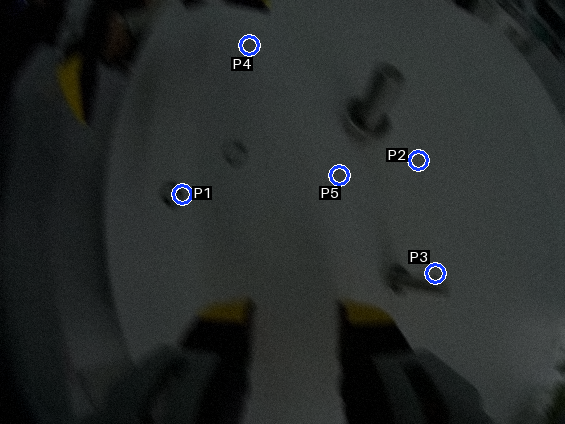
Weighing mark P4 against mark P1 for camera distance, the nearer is mark P1.
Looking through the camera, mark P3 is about 0.14 metres away.
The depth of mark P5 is 0.16 metres.
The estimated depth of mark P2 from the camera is 0.16 metres.
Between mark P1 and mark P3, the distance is 0.21 metres.
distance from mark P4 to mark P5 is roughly 0.18 metres
